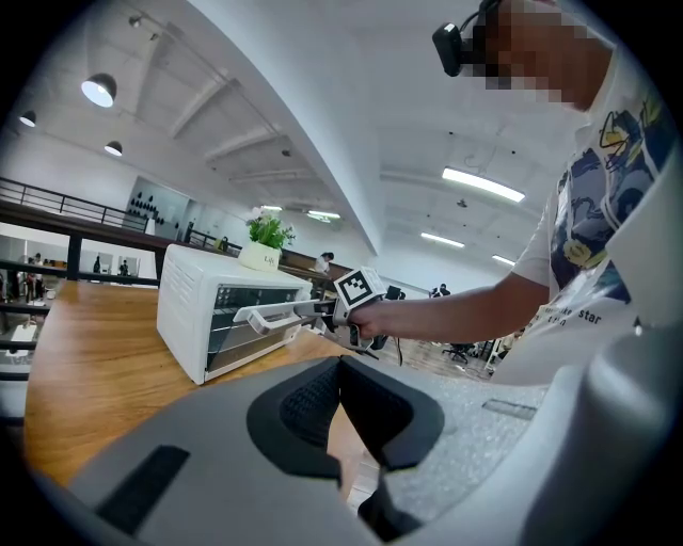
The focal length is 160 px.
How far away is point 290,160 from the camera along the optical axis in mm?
3238

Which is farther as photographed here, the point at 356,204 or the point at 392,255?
the point at 392,255

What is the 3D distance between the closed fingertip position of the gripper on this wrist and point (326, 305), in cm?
22.7

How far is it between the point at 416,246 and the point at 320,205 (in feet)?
11.574

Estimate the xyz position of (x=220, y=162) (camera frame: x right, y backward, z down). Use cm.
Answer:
(-348.3, -353.1, -326.4)

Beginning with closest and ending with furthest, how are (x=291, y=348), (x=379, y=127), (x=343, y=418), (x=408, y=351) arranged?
1. (x=343, y=418)
2. (x=291, y=348)
3. (x=379, y=127)
4. (x=408, y=351)

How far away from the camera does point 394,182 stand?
332.2 centimetres

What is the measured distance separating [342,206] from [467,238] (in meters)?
4.276

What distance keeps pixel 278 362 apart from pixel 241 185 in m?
6.321

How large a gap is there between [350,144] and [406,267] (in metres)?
4.111

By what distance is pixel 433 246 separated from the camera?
4995 mm

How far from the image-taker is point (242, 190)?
192.74 inches

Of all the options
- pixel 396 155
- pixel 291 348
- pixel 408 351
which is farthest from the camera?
pixel 408 351

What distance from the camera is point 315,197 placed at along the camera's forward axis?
4.768 meters

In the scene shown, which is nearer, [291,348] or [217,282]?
[217,282]

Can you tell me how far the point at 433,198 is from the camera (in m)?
3.299

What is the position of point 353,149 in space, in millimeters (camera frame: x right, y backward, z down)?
(211, -2035, -1831)

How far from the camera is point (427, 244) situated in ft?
16.563

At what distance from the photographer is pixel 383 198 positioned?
4.109m

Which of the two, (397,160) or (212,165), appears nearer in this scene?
(397,160)

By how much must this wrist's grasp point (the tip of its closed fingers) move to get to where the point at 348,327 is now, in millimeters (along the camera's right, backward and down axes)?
(10, -211, 58)

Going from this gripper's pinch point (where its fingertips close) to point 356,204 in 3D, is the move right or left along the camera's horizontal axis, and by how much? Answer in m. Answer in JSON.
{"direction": "right", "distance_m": 0.296}

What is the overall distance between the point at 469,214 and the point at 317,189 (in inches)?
159.60

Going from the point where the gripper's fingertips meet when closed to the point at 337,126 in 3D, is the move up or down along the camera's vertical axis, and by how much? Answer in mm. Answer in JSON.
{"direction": "up", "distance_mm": 1837}

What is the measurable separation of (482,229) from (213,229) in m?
8.221

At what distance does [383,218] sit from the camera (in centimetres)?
473.2

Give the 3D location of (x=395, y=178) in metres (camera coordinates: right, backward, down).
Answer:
(1.235, -3.166, -2.108)
